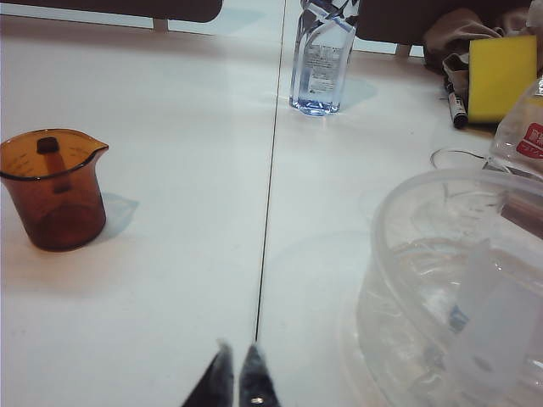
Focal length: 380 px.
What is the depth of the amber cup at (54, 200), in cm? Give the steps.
Actual size ≈ 8.0 cm
Opposite edges: (54, 129), (54, 250)
Size in the image = 250 − 129 = 121 px
Distance from the camera = focal length × actual size / size in the image = 380 × 8.0 / 121 = 25.1 cm
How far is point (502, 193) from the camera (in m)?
0.26
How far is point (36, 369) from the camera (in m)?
0.20
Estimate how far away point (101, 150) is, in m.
0.25
